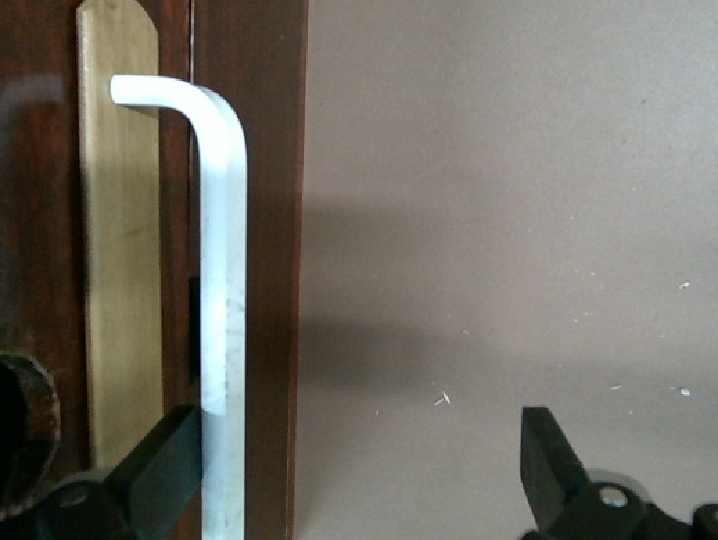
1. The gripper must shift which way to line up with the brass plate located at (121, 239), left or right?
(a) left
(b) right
a
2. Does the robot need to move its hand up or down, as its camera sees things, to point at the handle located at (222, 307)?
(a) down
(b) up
b
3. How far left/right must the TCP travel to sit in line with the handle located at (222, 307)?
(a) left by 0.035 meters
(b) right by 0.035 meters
a
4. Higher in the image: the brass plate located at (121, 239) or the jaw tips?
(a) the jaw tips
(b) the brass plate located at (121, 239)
b
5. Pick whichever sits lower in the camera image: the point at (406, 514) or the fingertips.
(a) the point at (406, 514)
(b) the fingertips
a
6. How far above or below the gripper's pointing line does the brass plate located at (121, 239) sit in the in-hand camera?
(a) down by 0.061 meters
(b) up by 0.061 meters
b
